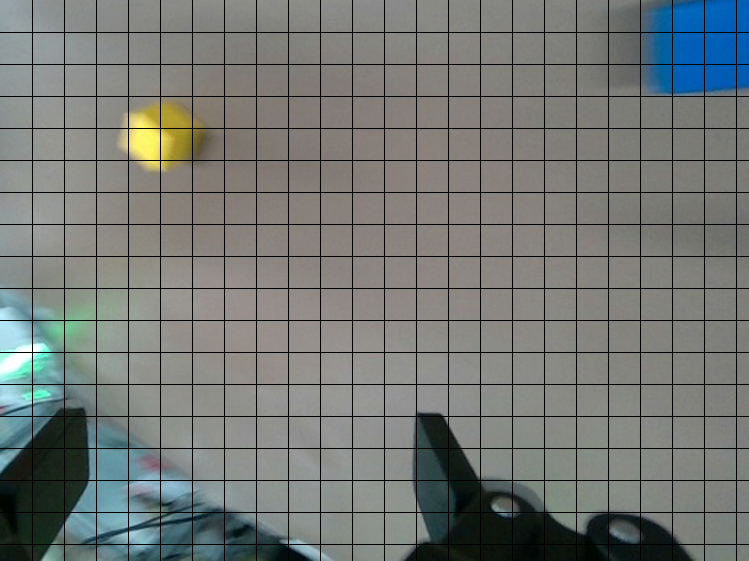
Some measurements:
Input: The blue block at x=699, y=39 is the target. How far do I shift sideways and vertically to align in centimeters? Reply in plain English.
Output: For a straight-on approach to the blue block at x=699, y=39, shift the end effector 23.2cm right and 14.2cm up.
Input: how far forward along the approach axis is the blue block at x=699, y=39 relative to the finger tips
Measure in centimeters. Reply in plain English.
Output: The axial distance from the jaws to the blue block at x=699, y=39 is 15.0cm.
